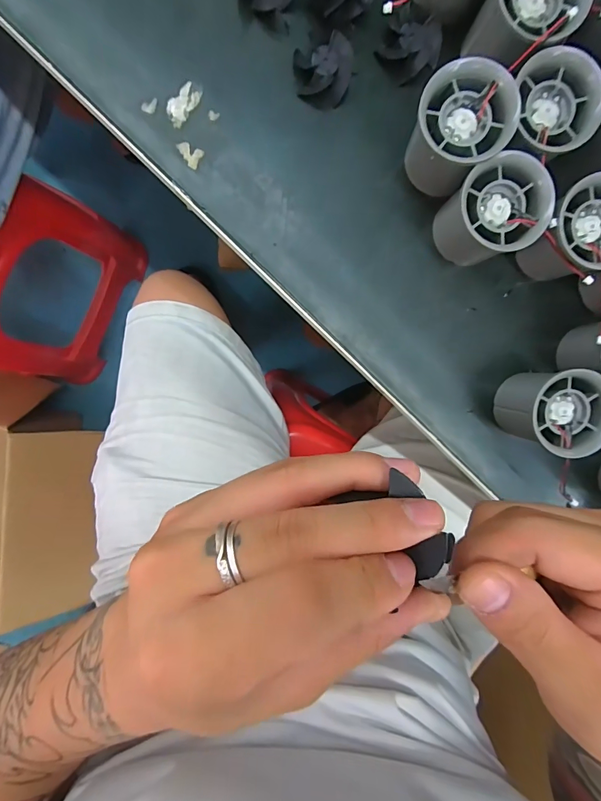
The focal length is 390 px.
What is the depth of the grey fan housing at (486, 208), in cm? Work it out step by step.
Edge pixels: (448, 261), (543, 165)
Actual size ~ 8.9 cm
Apparent size = sqrt((543 - 448)**2 + (261 - 165)**2) = 135 px
Distance = focal length * actual size / apparent size = 390 * 8.9 / 135 = 25.7 cm
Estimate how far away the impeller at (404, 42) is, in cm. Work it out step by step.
Edge pixels: (411, 0), (411, 82)
Actual size ~ 5.5 cm
Apparent size = 82 - 0 = 82 px
Distance = focal length * actual size / apparent size = 390 * 5.5 / 82 = 26.2 cm
